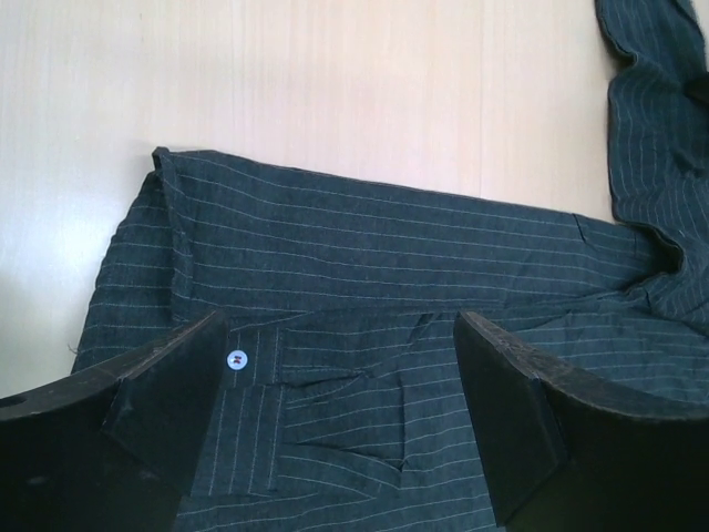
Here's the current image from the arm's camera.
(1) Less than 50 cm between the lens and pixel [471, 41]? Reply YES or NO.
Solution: YES
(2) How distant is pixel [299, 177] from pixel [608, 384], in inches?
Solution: 9.0 in
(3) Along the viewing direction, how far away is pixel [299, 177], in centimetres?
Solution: 28.1 cm
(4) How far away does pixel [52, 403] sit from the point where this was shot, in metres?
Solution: 0.072 m
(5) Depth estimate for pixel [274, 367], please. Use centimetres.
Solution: 26.5 cm
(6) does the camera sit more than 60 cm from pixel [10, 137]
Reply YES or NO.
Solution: NO
